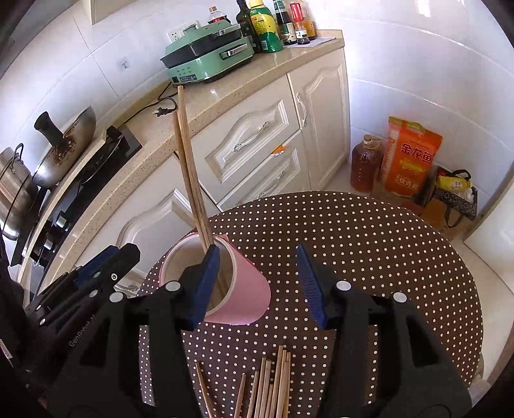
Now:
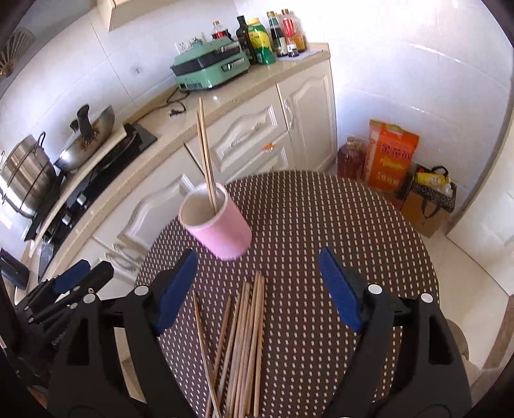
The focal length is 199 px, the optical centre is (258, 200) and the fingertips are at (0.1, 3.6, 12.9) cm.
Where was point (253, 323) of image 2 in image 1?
[277, 404]
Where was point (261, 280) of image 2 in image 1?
[286, 357]
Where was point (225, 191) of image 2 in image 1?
[226, 244]
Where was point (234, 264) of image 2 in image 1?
[248, 332]
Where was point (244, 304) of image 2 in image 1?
[265, 384]
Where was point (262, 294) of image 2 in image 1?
[288, 373]
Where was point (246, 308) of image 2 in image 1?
[266, 388]
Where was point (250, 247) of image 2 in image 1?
[268, 310]
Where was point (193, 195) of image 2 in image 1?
[182, 246]
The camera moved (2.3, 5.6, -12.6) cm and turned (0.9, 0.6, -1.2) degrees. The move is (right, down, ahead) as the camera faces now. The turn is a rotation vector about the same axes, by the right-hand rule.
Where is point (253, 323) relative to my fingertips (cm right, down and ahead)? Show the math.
Match in image 1: (277, 404)
Lens distortion: too large to triangulate
Depth by eye ~ 26.1 cm
Right of the camera ~ -0.7 cm
Down from the camera ~ 18.7 cm
Offset = (right, down, depth) - fingertips = (-0.7, 18.7, 26.1) - (0.1, 3.6, 12.9) = (-0.8, 15.1, 13.2) cm
Would the fingertips close on that exact spot? no
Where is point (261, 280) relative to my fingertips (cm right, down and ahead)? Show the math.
Match in image 1: (286, 357)
Lens distortion: too large to triangulate
Depth by eye ~ 30.2 cm
Right of the camera ~ 0.5 cm
Down from the camera ~ 12.9 cm
Offset = (right, down, depth) - fingertips = (0.5, 12.9, 30.2) - (0.1, 3.6, 12.9) = (0.4, 9.3, 17.3) cm
Would the fingertips close on that exact spot? no
